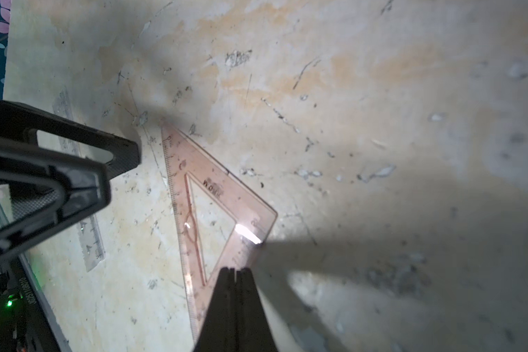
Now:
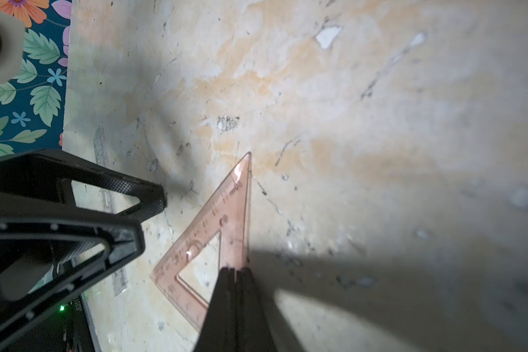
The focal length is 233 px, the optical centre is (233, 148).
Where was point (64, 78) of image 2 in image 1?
[1, 47]
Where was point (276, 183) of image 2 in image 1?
[294, 105]
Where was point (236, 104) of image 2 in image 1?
[248, 38]
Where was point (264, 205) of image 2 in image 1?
[280, 129]
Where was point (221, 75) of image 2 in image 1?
[230, 11]
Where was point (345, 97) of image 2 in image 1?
[365, 13]
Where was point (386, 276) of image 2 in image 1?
[404, 161]
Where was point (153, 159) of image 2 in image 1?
[141, 112]
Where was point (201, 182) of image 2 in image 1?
[205, 123]
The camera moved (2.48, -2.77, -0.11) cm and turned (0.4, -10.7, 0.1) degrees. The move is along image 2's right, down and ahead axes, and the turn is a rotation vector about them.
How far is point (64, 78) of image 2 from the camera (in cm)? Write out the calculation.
Same point in image 1: (1, 47)
Lens distortion: small, but non-square pixels can throw off triangulation
Depth by eye ≈ 49.3 cm
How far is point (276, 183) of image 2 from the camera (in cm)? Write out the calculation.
Same point in image 1: (294, 105)
Lens distortion: small
Without the rotation = (294, 105) rotated by (-0.4, 10.7, -0.1) degrees = (343, 104)
Parallax in y = 104 - 183 = -79 px
Pixels from centre = 104 - 148 = -44 px
Depth = (focal length × move down - pixels from centre × move ahead) / parallax = (233 × (-2.77) - (-44) × (-0.11)) / (-79) = (-645.41 - 4.84) / (-79) = -650.25 / (-79) = 8.2 cm
